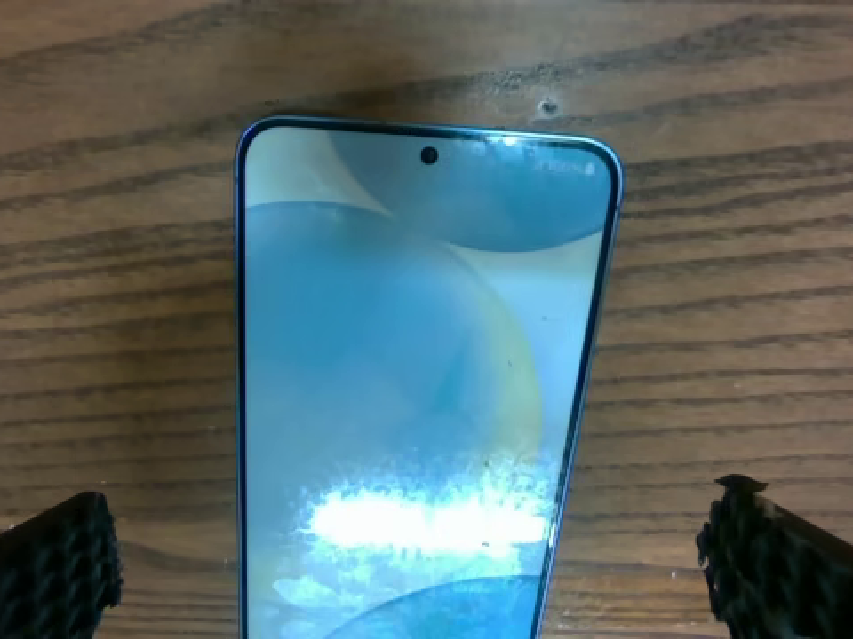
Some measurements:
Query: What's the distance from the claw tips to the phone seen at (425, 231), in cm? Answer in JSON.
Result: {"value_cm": 5.5}
